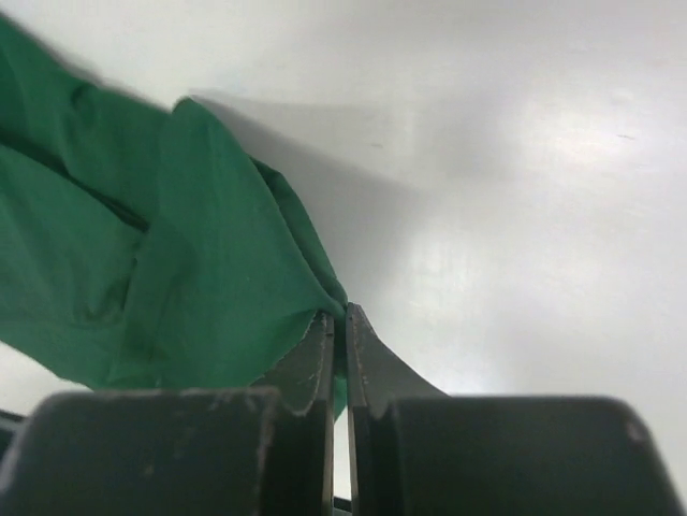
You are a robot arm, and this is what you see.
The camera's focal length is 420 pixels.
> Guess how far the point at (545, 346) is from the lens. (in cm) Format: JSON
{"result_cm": 23.6}
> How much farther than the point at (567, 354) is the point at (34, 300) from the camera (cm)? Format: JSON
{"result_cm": 8.5}
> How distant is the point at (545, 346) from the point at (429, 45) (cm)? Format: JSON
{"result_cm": 17.2}
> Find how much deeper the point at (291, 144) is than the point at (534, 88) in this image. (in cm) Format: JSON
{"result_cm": 4.1}
